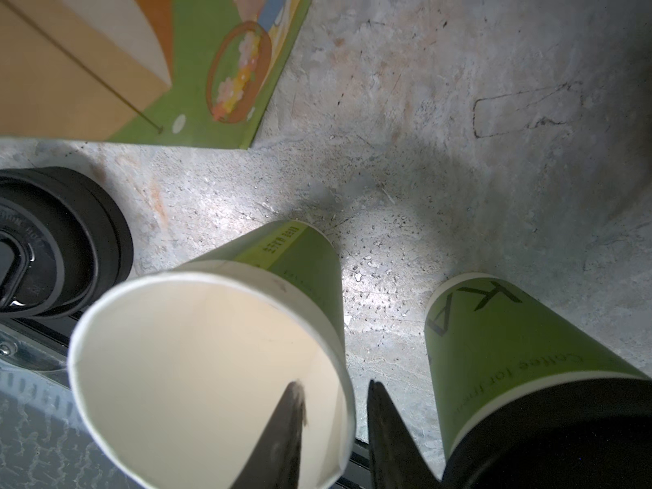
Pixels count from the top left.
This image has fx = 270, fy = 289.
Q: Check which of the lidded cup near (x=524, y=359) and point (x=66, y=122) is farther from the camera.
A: the lidded cup near (x=524, y=359)
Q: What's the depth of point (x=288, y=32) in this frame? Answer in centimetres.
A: roughly 13.4 centimetres
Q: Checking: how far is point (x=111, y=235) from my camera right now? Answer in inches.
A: roughly 7.2 inches
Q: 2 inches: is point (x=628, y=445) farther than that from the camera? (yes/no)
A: yes
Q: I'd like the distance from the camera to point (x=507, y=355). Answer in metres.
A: roughly 0.099 metres
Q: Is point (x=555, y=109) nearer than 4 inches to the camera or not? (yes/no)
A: no
